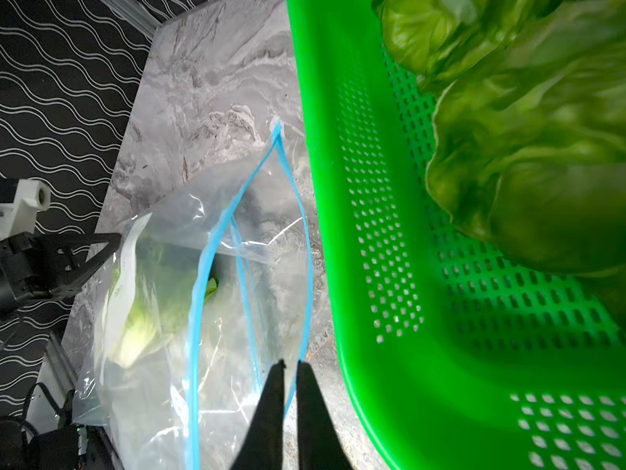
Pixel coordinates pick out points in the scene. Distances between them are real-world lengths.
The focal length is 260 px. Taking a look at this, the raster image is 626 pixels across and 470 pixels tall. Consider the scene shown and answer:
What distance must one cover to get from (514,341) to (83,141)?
810 mm

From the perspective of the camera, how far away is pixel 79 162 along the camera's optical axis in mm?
567

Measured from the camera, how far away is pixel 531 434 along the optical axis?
0.13 meters

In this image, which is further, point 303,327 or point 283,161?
point 283,161

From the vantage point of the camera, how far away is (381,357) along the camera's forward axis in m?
0.14

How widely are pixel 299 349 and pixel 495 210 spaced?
19.1 cm

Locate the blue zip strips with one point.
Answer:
(194, 325)

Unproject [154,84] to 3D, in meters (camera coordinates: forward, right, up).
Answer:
(0.524, -0.334, 0.295)

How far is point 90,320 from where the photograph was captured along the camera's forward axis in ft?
1.60

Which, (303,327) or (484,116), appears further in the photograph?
(303,327)

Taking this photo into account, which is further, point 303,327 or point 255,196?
point 255,196

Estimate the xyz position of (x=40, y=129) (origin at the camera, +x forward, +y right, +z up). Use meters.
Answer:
(0.505, -0.574, 0.207)

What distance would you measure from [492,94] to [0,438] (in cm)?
65.4

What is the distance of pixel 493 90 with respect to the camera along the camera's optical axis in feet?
0.44

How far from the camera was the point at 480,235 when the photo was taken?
0.533 feet

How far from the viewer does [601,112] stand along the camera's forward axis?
0.11m

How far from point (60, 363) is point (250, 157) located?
1.965ft

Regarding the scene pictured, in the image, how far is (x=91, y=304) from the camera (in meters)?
0.50
